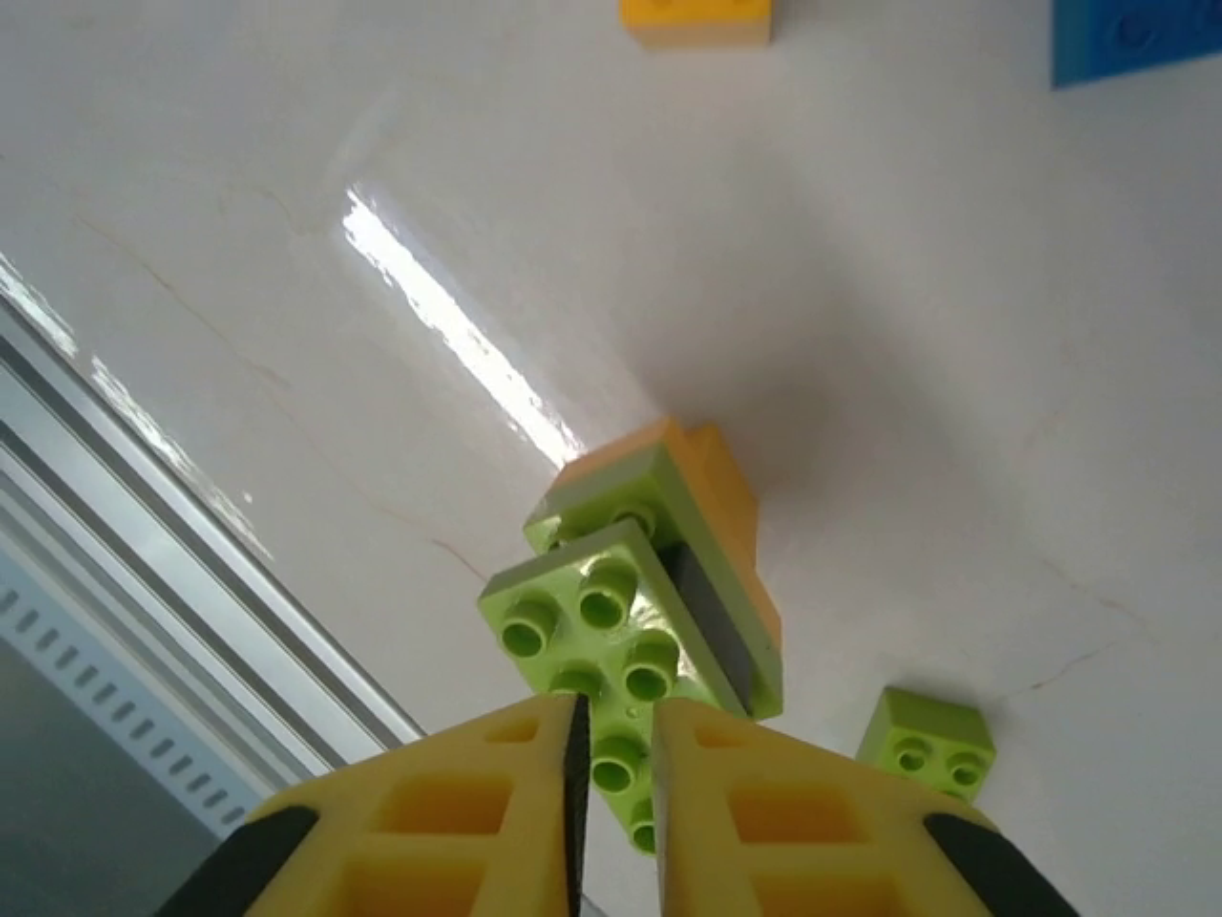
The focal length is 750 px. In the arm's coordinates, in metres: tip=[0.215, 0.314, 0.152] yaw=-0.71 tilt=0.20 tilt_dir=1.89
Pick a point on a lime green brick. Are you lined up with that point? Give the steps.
Lime green brick: pixel (592, 619)
Where the gripper would land: (658, 560)
Error right in the image: about -0.011 m
Error up in the image: about -0.008 m
Image right, in the arm's axes = (cos(yaw), sin(yaw)) = (cos(-0.71), sin(-0.71)) = (0.758, -0.652)
Image up, in the arm's axes = (-sin(yaw), cos(yaw)) = (0.652, 0.758)
Move = error right * image right + error up * image up = -0.011 * (0.758, -0.652) + (-0.008) * (0.652, 0.758) = (-0.014, 0.001) m
Target = tip + move = (0.215, 0.314) + (-0.014, 0.001) = (0.201, 0.315) m
Length of the move = sqrt((-0.014)^2 + 0.001^2) = 0.014 m
Lined up (within 0.02 m)? 0.014 < 0.02, so yes
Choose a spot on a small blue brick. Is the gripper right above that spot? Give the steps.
Small blue brick: pixel (1100, 37)
Where the gripper would land: (658, 560)
Error right in the image: about 0.083 m
Error up in the image: about 0.092 m
Image right, in the arm's axes = (cos(yaw), sin(yaw)) = (cos(-0.71), sin(-0.71)) = (0.758, -0.652)
Image up, in the arm's axes = (-sin(yaw), cos(yaw)) = (0.652, 0.758)
Move = error right * image right + error up * image up = 0.083 * (0.758, -0.652) + 0.092 * (0.652, 0.758) = (0.123, 0.016) m
Target = tip + move = (0.215, 0.314) + (0.123, 0.016) = (0.338, 0.330) m
Length of the move = sqrt(0.123^2 + 0.016^2) = 0.124 m
Lined up (within 0.02 m)? 0.124 >= 0.02, so no
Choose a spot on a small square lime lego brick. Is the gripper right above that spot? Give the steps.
Small square lime lego brick: pixel (936, 744)
Where the gripper would land: (658, 560)
Error right in the image: about 0.079 m
Error up in the image: about -0.097 m
Image right, in the arm's axes = (cos(yaw), sin(yaw)) = (cos(-0.71), sin(-0.71)) = (0.758, -0.652)
Image up, in the arm's axes = (-sin(yaw), cos(yaw)) = (0.652, 0.758)
Move = error right * image right + error up * image up = 0.079 * (0.758, -0.652) + (-0.097) * (0.652, 0.758) = (-0.003, -0.125) m
Target = tip + move = (0.215, 0.314) + (-0.003, -0.125) = (0.212, 0.189) m
Length of the move = sqrt((-0.003)^2 + (-0.125)^2) = 0.125 m
Lined up (within 0.02 m)? 0.125 >= 0.02, so no
